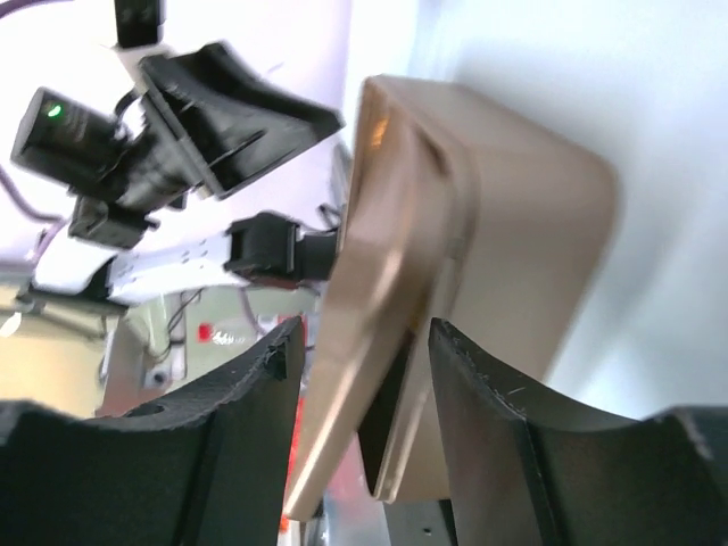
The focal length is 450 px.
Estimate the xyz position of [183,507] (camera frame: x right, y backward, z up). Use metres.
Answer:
(-0.026, -0.061, -0.032)

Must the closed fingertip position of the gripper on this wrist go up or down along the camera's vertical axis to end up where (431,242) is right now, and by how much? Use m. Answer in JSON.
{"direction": "up", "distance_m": 0.026}

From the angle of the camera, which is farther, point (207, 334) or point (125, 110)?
point (207, 334)

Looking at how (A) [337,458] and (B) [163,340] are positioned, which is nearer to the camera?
(A) [337,458]

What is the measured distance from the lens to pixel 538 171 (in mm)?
141

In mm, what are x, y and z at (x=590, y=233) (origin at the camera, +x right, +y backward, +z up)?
(73, -145, 14)

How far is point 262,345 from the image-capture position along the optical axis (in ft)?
0.383

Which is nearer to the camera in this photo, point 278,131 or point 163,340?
point 278,131

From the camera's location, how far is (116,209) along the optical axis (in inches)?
15.54

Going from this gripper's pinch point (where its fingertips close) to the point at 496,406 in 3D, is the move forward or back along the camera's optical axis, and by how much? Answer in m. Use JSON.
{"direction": "back", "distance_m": 0.072}

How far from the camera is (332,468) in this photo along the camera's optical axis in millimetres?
176

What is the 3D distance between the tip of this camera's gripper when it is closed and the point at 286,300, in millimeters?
776

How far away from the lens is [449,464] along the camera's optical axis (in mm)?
113

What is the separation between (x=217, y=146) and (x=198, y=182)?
3.2 centimetres

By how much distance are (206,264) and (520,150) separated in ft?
1.531

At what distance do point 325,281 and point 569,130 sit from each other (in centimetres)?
42.2

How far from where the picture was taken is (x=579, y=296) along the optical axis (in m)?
0.158

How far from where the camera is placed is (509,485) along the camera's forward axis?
65 mm

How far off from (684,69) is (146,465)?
0.156 m

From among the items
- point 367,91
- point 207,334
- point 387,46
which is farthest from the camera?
point 207,334

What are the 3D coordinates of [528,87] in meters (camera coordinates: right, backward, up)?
(0.072, -0.200, 0.085)

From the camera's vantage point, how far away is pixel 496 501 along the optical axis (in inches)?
2.83

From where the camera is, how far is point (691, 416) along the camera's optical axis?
34 mm

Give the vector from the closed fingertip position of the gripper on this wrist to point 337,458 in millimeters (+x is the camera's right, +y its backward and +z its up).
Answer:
(-11, -24, -55)

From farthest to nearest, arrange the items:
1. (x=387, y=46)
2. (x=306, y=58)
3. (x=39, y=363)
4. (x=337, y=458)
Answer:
(x=39, y=363) → (x=306, y=58) → (x=387, y=46) → (x=337, y=458)

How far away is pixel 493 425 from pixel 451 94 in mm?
197

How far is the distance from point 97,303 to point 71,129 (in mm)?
326
